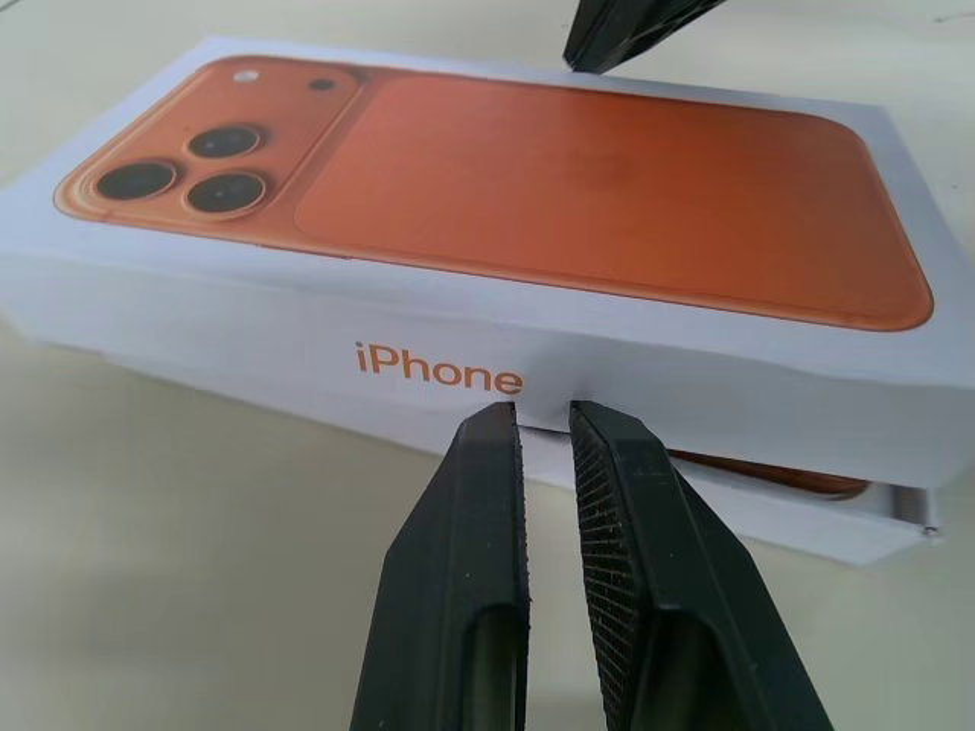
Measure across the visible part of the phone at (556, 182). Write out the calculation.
Actual size ≈ 15.6 cm
Edges: (132, 124), (903, 231)
Apparent size = √((903 − 132)² + (231 − 124)²) = 778 px
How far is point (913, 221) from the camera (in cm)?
11.4
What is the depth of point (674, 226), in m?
0.106
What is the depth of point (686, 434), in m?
0.101
